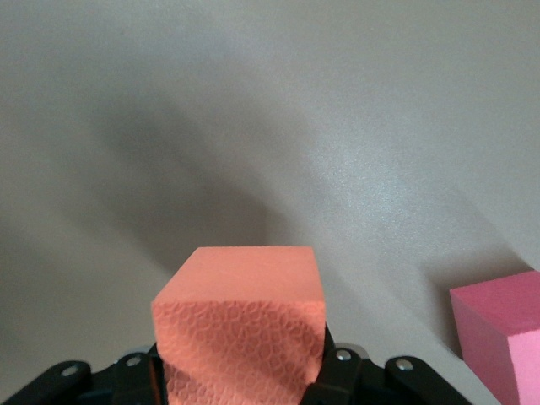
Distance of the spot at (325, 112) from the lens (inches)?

8.2 in

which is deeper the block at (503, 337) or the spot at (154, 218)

the spot at (154, 218)

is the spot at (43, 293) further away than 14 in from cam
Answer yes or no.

no

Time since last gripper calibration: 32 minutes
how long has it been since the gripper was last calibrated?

It has been 32 minutes since the last gripper calibration.

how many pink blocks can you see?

There is one pink block, at the right edge.

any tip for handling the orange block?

Grip gently on opposite sides

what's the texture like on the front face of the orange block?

It has a bumpy, scale-like or pebbled texture.

